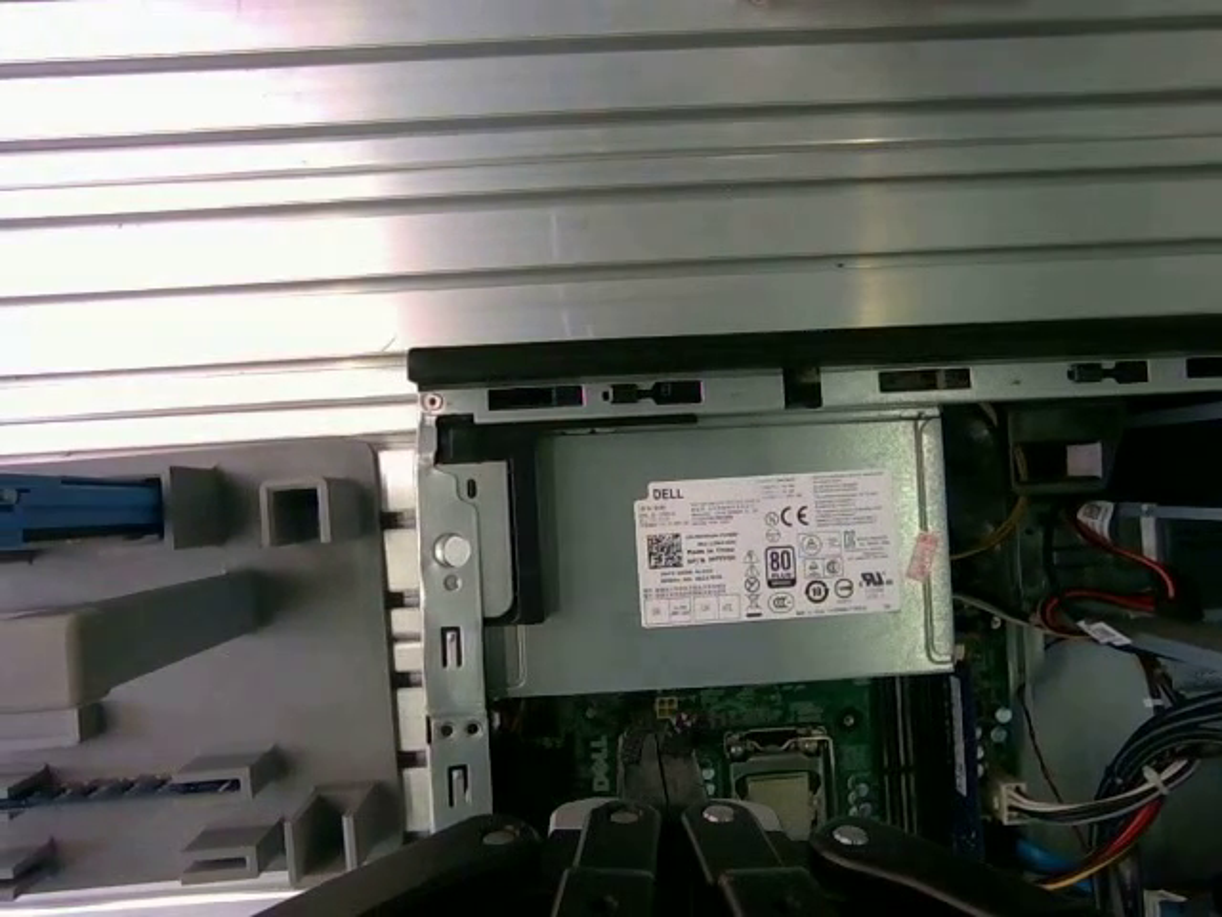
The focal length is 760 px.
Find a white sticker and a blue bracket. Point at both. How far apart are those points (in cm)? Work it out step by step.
White sticker: at (778, 545), depth ~ 22.3 cm
Blue bracket: at (44, 511), depth ~ 26.5 cm
Difference in the image plane ~ 25.0 cm
Depth difference = 26.5 - 22.3 = 4.2 cm
Straight-line distance = sqrt(difference in the image plane**2 + depth difference**2) = sqrt(25.0**2 + 4.2**2) = 25.4 cm
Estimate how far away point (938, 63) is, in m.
0.39
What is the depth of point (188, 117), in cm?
38.1
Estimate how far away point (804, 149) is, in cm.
38.8
